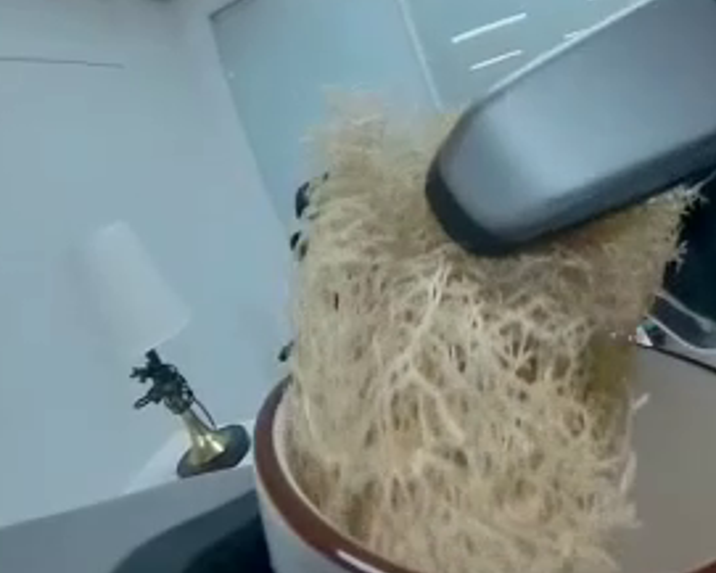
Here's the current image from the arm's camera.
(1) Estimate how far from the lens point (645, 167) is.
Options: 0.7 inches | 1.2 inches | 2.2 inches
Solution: 2.2 inches
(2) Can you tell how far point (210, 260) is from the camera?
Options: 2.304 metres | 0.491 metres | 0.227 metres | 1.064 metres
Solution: 2.304 metres
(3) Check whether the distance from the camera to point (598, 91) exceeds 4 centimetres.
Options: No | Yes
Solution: Yes
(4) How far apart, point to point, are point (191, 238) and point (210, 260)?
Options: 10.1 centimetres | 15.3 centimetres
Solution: 15.3 centimetres
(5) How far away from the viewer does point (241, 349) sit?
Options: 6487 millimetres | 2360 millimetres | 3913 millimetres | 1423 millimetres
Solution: 2360 millimetres
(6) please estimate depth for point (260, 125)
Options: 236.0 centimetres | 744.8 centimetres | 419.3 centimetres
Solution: 236.0 centimetres
